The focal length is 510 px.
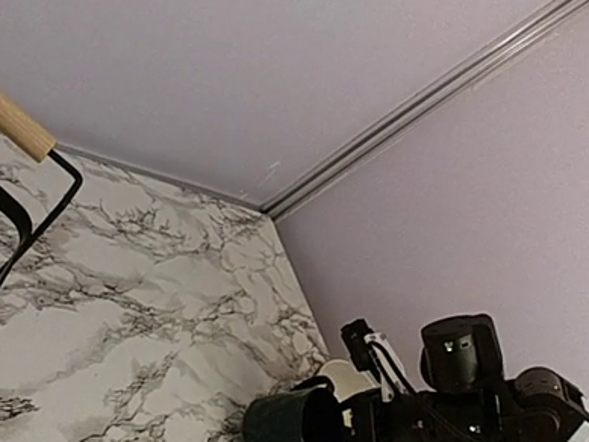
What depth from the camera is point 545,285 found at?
71.9cm

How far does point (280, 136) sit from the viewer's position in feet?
2.656

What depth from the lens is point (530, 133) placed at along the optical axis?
0.775 metres

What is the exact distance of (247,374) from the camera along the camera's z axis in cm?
63.3

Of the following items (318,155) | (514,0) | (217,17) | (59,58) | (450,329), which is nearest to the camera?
(450,329)

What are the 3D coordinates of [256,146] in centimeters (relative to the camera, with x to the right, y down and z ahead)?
(-5.9, -11.9, 80.9)

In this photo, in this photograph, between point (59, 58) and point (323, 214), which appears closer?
point (59, 58)

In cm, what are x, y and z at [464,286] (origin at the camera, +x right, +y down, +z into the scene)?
(27.4, 10.1, 78.8)

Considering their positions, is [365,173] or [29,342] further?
[365,173]

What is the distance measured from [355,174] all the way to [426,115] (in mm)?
170

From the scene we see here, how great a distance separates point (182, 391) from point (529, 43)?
0.772 meters

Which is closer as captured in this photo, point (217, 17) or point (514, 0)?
point (217, 17)

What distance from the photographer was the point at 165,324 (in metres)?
0.567

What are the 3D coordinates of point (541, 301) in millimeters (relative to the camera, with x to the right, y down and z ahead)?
(380, 115, 718)

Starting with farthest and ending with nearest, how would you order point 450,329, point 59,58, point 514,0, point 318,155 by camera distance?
point 318,155 → point 514,0 → point 59,58 → point 450,329

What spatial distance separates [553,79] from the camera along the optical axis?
0.768 meters

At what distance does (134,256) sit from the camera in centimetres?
58.6

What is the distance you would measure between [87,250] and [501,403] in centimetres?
45.3

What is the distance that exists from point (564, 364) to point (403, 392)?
0.353m

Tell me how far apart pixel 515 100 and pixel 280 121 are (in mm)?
397

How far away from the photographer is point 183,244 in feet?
2.253

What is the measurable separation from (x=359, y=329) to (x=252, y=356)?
0.203 m

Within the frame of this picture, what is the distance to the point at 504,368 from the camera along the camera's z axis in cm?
72.5
